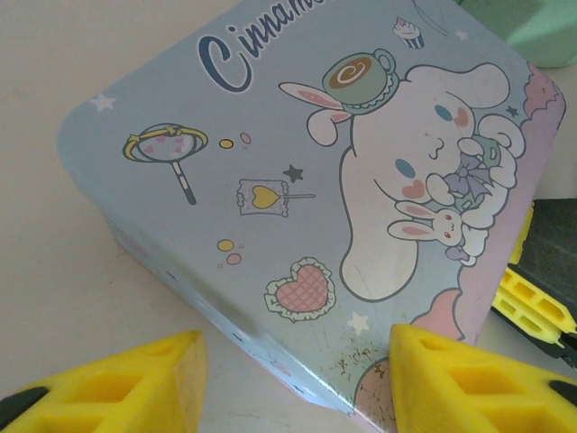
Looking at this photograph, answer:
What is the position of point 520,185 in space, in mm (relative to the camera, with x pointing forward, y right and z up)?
(129, 85, 11)

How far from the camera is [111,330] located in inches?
5.57

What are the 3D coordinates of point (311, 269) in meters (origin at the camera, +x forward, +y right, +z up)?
(0.093, 0.006, -0.014)

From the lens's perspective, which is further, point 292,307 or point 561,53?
point 561,53

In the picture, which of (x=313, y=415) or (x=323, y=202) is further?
(x=313, y=415)

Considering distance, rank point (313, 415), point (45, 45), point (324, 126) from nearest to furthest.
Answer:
1. point (324, 126)
2. point (313, 415)
3. point (45, 45)

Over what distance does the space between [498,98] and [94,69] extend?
19.3 centimetres

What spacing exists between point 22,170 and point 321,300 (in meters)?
0.15

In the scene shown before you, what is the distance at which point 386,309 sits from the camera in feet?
0.32

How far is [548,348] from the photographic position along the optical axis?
0.17 metres

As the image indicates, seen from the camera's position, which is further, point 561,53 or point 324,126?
point 561,53

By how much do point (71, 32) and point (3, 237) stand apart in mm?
116

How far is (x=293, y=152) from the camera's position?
105 millimetres

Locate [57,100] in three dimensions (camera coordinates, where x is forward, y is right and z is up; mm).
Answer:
(171, -113, 56)

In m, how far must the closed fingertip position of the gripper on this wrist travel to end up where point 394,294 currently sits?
0.03

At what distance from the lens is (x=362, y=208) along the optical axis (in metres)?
0.10

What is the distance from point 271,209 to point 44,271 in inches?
4.27

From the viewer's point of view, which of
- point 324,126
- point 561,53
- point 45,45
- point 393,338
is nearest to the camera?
point 393,338

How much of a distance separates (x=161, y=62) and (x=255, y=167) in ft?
0.14

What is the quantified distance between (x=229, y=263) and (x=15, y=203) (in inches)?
4.73

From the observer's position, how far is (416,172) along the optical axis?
0.12 meters

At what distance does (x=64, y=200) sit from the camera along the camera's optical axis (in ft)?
0.51

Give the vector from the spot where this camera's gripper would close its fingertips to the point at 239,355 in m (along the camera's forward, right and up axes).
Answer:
(0.058, -0.023, -0.026)

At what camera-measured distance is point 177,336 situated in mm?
87

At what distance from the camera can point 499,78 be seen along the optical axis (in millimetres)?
147

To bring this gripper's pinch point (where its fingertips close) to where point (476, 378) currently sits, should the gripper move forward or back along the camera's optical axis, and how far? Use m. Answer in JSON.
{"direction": "back", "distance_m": 0.022}

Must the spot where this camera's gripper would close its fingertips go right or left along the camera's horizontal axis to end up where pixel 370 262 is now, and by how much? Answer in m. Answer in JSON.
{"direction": "right", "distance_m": 0.021}
